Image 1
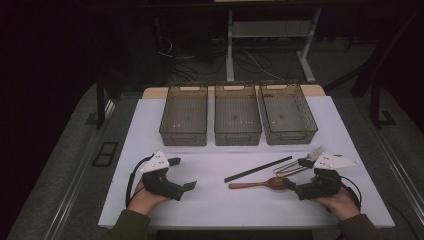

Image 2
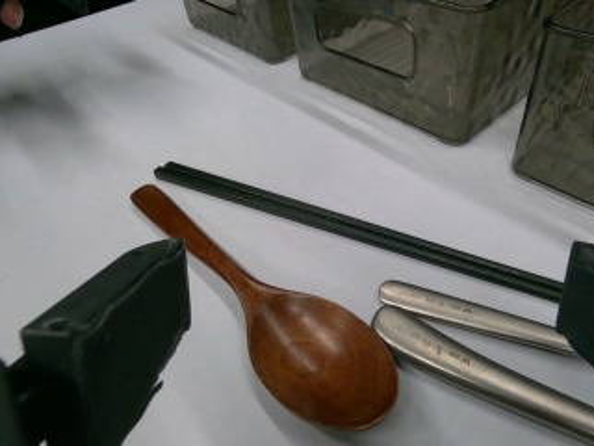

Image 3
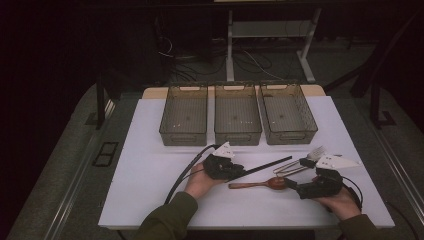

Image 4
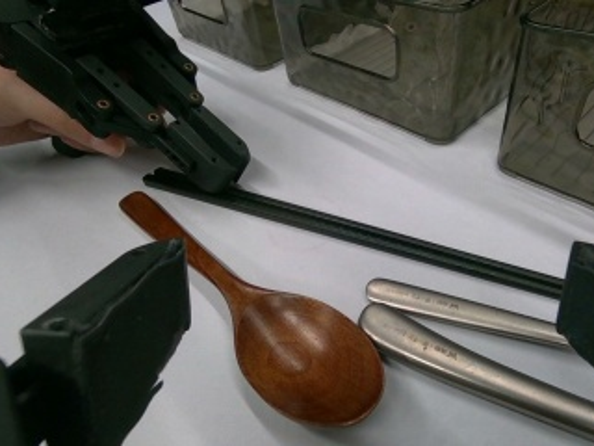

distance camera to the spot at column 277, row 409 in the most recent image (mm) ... 132
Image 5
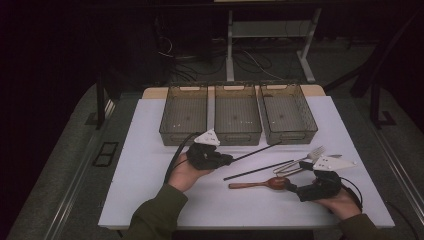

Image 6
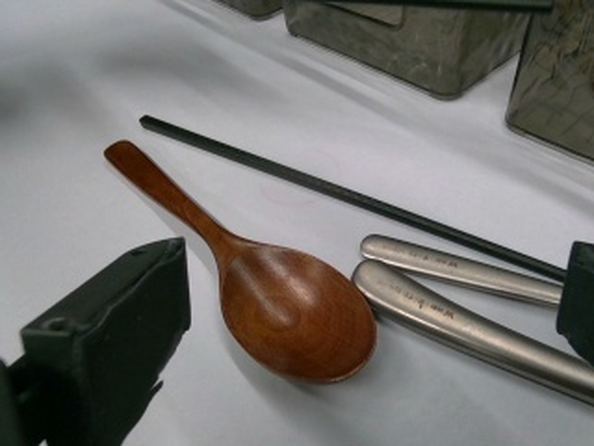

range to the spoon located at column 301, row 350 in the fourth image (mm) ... 136
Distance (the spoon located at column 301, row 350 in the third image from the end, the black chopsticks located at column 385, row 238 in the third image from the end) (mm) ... 74
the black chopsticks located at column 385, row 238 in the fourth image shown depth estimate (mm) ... 187
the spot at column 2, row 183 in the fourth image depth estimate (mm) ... 289
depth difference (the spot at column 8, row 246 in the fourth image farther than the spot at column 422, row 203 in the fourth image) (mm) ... 39
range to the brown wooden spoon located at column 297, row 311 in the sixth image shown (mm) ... 126
